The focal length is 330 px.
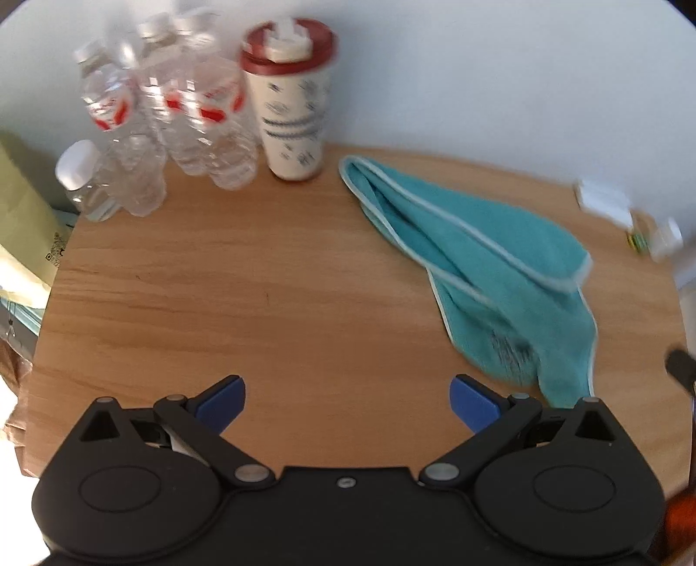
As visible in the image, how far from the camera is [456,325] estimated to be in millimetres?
310

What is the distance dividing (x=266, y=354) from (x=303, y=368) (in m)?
0.038

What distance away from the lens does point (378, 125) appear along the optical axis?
0.379 metres

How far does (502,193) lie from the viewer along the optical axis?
0.387 metres

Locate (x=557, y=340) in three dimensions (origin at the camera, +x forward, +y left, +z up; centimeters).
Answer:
(30.9, -23.2, -4.7)

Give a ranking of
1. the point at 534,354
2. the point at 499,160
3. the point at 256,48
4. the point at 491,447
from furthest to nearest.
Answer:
the point at 499,160, the point at 534,354, the point at 256,48, the point at 491,447

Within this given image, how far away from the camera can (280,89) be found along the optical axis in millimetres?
237

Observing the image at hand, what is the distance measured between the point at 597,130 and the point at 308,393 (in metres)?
0.512

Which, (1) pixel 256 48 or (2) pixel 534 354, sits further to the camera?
(2) pixel 534 354

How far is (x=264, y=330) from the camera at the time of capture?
30.3 cm

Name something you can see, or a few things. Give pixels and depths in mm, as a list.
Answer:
- bottles (174,118): 276 mm
- towel (479,270): 333 mm

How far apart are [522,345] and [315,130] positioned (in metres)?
0.311

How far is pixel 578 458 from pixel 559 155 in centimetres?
48.0

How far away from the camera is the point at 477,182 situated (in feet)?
1.282

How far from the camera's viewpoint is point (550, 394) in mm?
287

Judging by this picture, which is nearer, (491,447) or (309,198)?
(491,447)

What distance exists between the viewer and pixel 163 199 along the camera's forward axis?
353mm

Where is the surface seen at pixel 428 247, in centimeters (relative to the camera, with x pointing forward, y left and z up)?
(34.1, -8.5, 5.4)
